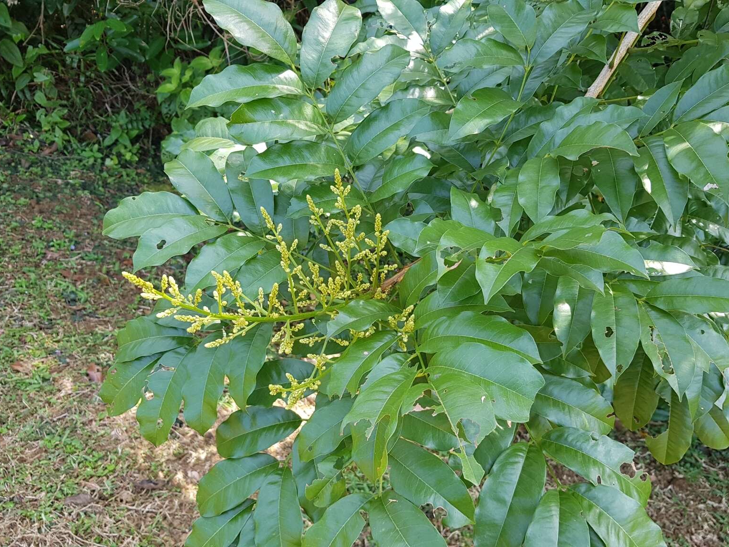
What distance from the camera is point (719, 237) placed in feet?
4.83

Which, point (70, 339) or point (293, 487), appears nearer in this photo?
point (293, 487)

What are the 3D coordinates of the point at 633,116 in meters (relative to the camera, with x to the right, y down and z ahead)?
(0.44, -0.26, 1.08)

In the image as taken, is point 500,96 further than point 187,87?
No

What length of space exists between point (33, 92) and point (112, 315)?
228cm

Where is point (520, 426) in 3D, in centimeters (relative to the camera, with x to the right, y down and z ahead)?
(75, 74, 316)

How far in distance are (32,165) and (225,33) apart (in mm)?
1618

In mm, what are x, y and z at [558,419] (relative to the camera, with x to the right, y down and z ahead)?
(322, 241, 1086)

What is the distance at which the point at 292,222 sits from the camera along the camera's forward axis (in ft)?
4.28

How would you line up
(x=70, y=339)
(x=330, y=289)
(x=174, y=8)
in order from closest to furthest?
(x=330, y=289) → (x=70, y=339) → (x=174, y=8)

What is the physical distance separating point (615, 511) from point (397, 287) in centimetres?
51

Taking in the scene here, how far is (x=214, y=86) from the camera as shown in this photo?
1.12m

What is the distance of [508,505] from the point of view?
100 cm

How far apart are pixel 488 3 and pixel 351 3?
1880mm

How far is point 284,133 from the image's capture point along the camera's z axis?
1104 millimetres

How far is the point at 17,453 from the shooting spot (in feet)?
8.18

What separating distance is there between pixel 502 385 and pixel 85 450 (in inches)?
88.3

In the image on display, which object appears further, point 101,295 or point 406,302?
point 101,295

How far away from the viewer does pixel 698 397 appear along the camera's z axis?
1.07 m

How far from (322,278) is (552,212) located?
0.48m

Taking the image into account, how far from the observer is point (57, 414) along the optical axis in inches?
106

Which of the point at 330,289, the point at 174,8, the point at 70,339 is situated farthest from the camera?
the point at 174,8

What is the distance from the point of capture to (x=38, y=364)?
292 centimetres
